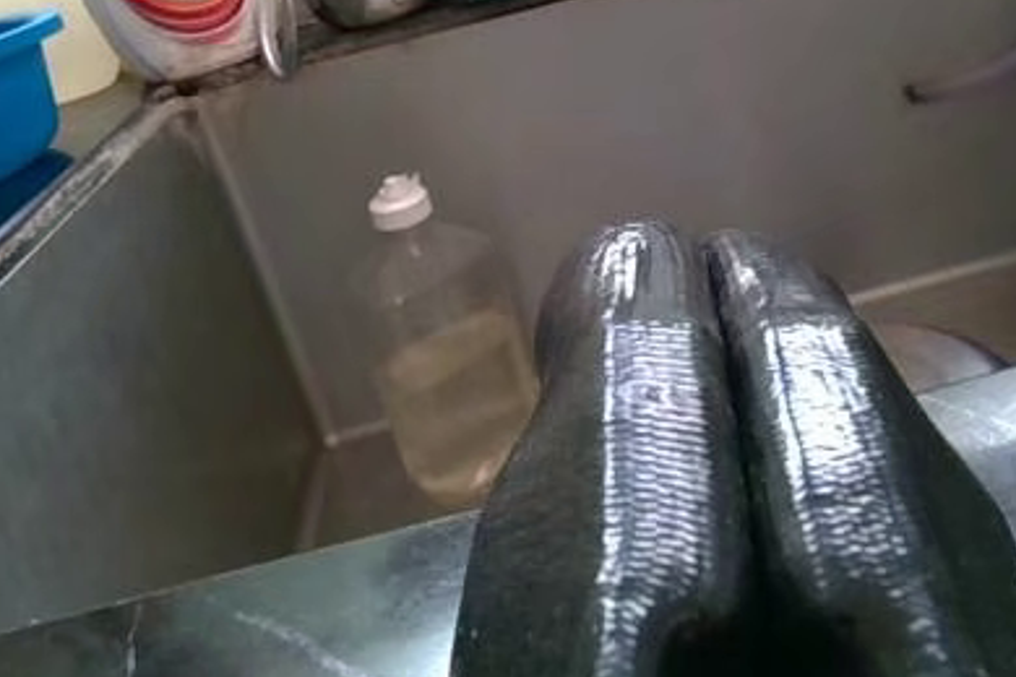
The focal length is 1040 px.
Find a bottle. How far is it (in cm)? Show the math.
Position in the image: (454, 365)
Endpoints: (376, 356), (516, 316)
Apparent size = √((516 - 376)² + (356 - 316)²) = 146 px
Physical size ≈ 7.5 cm
Depth = focal length × physical size / apparent size = 1040 × 7.5 / 146 = 53.4 cm
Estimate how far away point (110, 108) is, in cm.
51.5
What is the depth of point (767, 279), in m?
0.08
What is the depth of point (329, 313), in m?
0.59
